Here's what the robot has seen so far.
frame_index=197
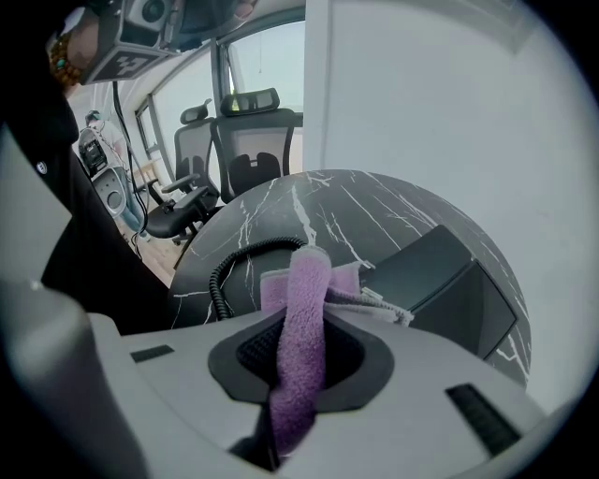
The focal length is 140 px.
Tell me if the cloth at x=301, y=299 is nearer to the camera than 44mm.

nope

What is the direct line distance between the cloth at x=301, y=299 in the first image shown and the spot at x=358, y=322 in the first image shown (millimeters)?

38

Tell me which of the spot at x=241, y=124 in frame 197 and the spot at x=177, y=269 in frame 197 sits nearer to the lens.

spot at x=177, y=269 in frame 197

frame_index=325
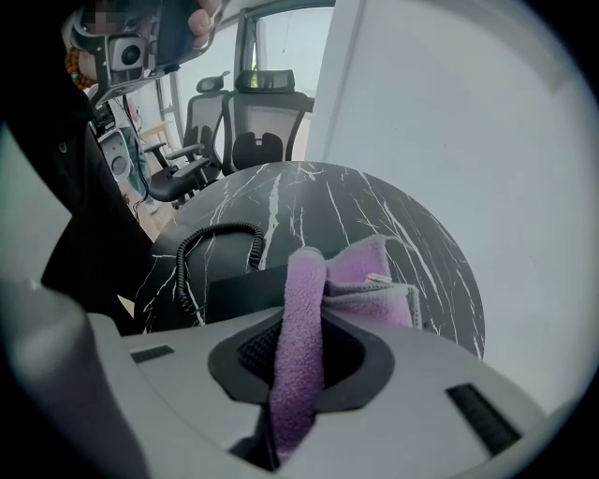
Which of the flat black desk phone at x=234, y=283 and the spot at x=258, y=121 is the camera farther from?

spot at x=258, y=121

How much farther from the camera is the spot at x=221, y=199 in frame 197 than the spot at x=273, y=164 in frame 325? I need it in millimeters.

404

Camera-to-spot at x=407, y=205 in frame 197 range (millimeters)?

325

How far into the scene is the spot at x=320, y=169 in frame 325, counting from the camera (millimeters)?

444

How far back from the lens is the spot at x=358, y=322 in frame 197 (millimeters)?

73

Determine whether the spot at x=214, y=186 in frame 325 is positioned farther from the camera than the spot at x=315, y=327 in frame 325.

yep

